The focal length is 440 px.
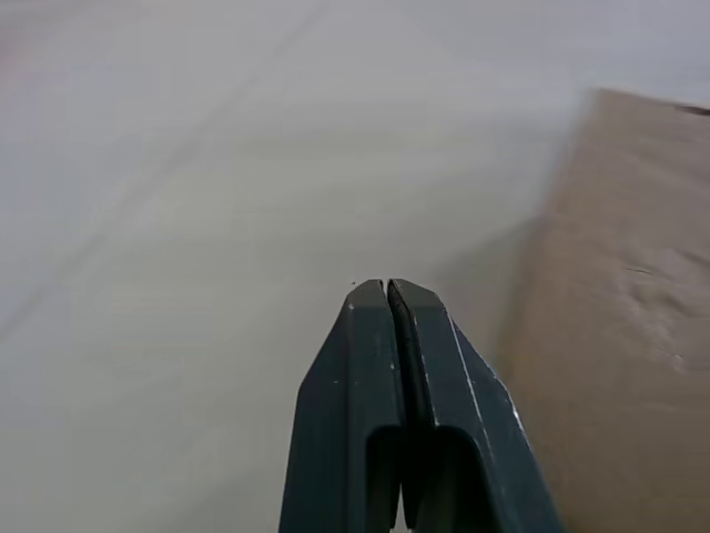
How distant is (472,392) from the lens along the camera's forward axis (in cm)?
6.1

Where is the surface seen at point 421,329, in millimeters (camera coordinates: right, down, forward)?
(11, 10, 70)

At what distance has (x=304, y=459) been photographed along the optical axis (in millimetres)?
57

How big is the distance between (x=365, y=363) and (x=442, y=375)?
0.011m

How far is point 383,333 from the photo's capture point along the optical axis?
0.227 ft

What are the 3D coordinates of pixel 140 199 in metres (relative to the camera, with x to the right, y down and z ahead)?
(-0.103, -0.033, 0.210)

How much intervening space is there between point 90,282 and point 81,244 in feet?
0.082

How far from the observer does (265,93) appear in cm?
26.6

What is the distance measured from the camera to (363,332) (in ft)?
0.228

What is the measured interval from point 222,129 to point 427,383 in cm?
22.1

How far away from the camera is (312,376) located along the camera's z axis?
0.064m

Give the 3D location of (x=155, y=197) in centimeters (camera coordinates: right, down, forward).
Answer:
(-9.5, -3.4, 21.1)

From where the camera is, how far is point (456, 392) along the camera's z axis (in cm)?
6.1

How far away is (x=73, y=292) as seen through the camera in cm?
17.6

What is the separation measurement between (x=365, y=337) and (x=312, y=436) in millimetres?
17

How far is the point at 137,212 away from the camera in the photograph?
205 mm

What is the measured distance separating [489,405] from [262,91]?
0.255 metres
